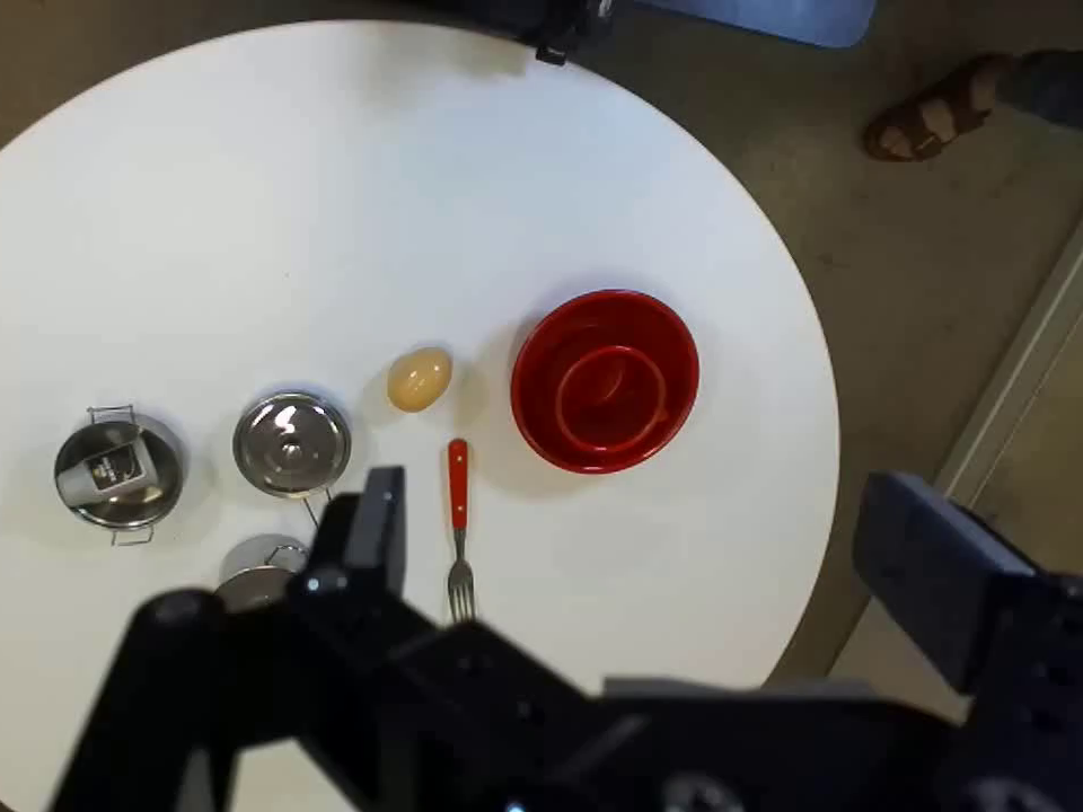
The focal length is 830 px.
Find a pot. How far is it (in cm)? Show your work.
Position in the image: (166, 488)
Edges: (66, 442), (179, 499)
Size in pixels = sqrt((179 - 66)^2 + (499 - 442)^2) = 127 px
Physical size: about 10.0 cm
Distance from the camera = focal length * physical size / size in pixels = 830 * 10.0 / 127 = 65.4 cm
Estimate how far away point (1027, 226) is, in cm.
159.6
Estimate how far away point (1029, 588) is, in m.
0.120
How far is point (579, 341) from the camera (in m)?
0.704
